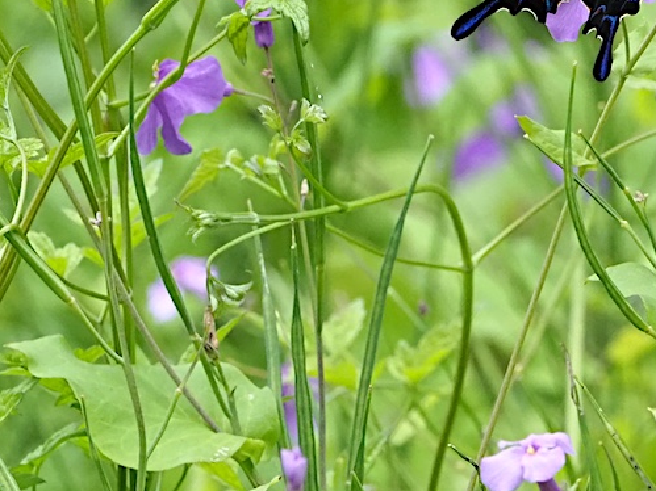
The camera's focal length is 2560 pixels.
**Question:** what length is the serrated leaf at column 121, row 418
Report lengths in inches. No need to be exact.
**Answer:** I'd say 3 in.

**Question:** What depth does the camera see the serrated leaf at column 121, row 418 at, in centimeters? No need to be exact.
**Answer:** Estimated at 70 cm.

